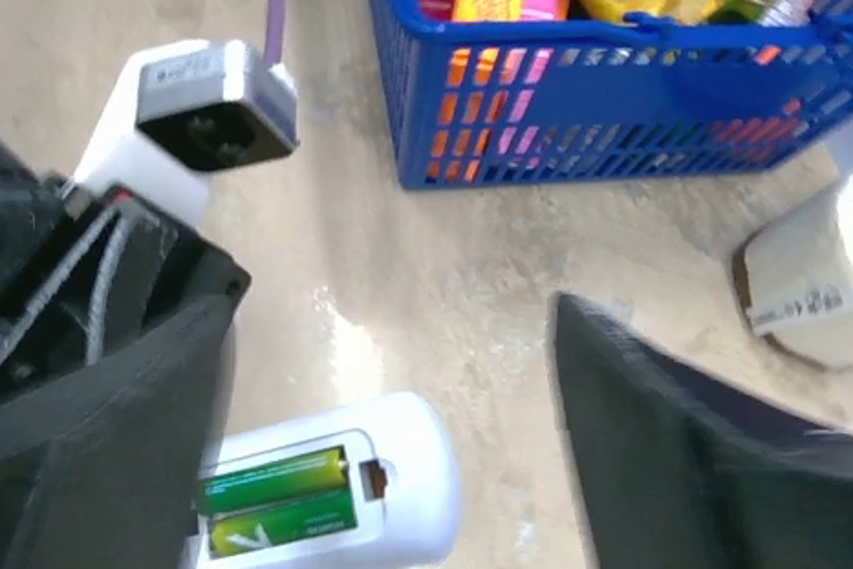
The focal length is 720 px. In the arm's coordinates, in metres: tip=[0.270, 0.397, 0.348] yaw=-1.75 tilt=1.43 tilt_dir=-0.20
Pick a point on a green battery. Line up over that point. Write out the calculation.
Green battery: pixel (330, 513)
Spot straight below the gripper: (359, 400)
Gap right in the picture ≈ -0.007 m
Gap up in the picture ≈ -0.030 m
Picture right, in the arm's axes = (cos(yaw), sin(yaw)) = (cos(-1.75), sin(-1.75)) = (-0.178, -0.984)
Picture up, in the arm's axes = (-sin(yaw), cos(yaw)) = (0.984, -0.178)
Move = gap right · picture right + gap up · picture up = -0.007 · (-0.178, -0.984) + (-0.030) · (0.984, -0.178) = (-0.028, 0.012) m
Target = tip + move = (0.270, 0.397) + (-0.028, 0.012) = (0.242, 0.409) m
Distance to move = √((-0.028)² + 0.012²) = 0.030 m
Lined up already (within 0.02 m)? 0.030 ≥ 0.02, so no
